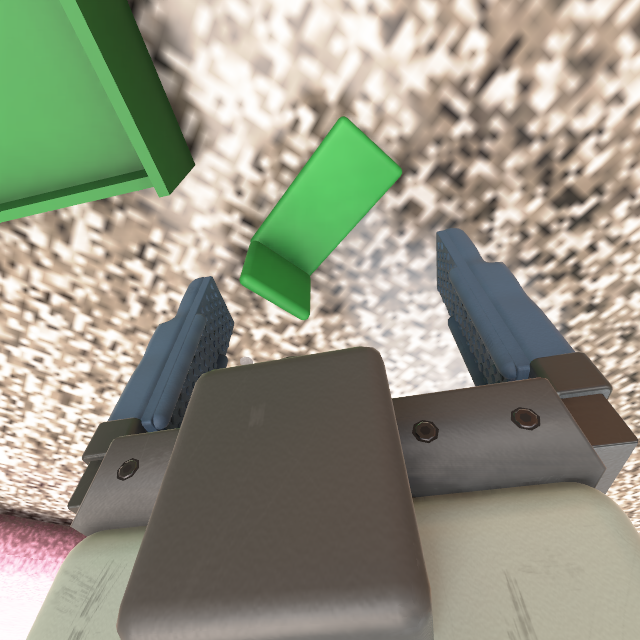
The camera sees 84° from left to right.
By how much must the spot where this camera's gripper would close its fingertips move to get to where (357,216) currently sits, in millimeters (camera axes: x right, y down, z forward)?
(14, -30, 5)

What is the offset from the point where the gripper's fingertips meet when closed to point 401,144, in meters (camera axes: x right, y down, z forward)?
(0.031, -0.056, -0.010)

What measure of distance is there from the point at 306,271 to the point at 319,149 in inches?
2.27

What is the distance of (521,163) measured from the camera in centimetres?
15.3

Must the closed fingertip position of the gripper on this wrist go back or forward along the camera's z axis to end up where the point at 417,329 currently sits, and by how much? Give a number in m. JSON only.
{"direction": "forward", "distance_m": 0.056}

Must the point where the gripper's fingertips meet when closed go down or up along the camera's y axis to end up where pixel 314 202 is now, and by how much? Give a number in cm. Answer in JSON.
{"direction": "up", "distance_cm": 3.5}

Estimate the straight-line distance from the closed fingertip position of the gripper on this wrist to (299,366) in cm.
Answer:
10.5

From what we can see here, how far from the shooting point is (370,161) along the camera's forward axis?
0.482ft

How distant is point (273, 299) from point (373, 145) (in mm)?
75

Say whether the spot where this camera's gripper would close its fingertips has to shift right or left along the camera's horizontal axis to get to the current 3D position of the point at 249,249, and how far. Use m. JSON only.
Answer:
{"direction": "left", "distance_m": 0.035}

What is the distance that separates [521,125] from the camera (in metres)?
0.144

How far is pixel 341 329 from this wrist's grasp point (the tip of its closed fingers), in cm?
6.0

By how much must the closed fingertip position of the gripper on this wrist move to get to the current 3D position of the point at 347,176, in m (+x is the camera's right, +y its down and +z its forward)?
(0.009, -0.044, -0.007)

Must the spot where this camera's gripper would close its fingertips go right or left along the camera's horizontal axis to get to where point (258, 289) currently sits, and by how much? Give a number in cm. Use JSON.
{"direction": "left", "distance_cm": 2.8}

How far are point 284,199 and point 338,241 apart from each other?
1.26 inches

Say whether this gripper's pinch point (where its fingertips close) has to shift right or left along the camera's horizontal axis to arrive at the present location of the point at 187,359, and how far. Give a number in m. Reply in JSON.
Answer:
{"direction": "left", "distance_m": 0.046}

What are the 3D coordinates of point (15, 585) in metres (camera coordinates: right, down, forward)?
(-0.305, 0.266, 0.357)

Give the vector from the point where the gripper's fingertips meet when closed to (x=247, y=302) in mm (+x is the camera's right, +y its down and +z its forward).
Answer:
(-43, 7, 41)

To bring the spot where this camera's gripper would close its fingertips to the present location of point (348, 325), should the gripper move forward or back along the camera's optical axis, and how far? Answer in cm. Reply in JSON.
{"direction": "forward", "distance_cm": 5.3}

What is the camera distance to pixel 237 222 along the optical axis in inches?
6.64
